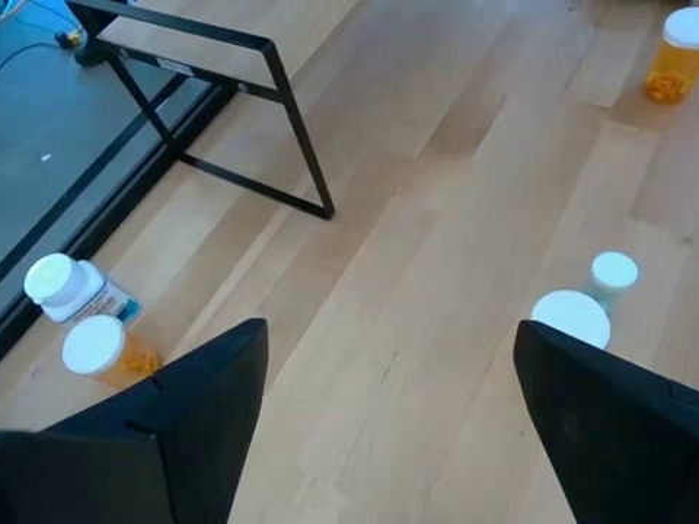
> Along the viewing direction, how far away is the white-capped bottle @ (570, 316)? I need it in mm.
approx. 286 millimeters
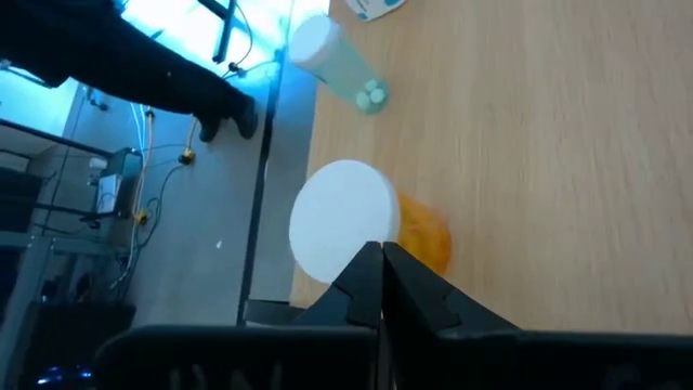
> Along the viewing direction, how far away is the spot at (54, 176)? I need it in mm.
approx. 3259 millimeters
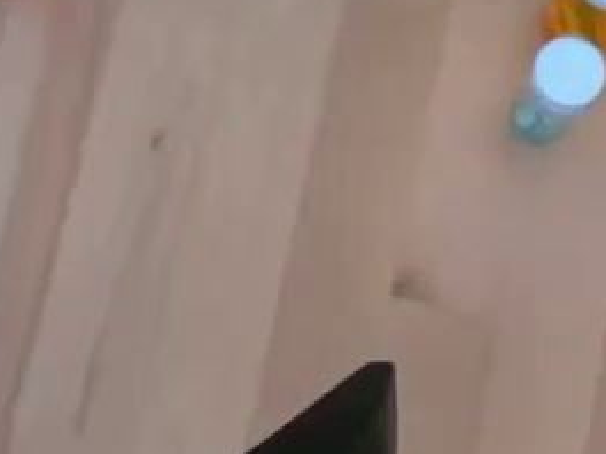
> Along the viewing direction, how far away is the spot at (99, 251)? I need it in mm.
approx. 338 millimeters
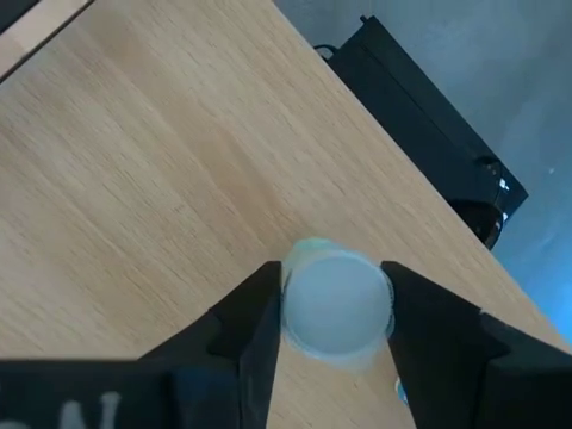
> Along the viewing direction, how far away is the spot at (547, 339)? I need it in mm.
approx. 177 millimeters
